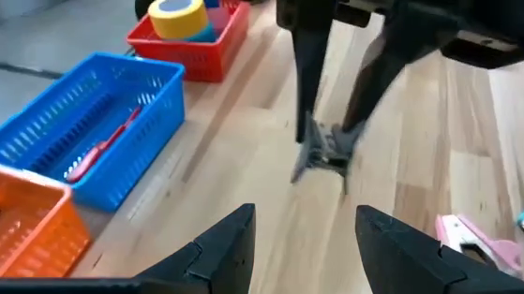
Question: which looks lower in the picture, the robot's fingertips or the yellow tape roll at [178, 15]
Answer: In the picture, the robot's fingertips appear lower than the yellow tape roll at [178, 15].

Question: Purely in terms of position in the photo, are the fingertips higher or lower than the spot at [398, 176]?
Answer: The fingertips are lower in the photo.

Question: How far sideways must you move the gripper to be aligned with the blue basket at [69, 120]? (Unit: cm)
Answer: Best guess: 21.9 centimeters to the left.

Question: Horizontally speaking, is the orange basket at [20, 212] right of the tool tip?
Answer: No

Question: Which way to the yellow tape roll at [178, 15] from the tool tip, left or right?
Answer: I'm going with left.

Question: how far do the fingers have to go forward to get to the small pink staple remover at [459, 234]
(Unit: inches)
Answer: 3.6 inches in the pointing direction.

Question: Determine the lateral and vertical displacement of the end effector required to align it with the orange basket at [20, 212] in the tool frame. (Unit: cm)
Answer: Aligning the claw with the orange basket at [20, 212] in the gripper frame takes 23.0 centimeters to the left and 6.4 centimeters down.

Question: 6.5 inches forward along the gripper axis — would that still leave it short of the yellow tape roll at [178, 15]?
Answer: Yes

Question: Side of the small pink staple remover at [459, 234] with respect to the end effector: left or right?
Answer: The answer is right.

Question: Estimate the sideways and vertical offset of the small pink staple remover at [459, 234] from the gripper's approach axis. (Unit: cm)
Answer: Go 11.8 centimeters to the right and 6.0 centimeters down.

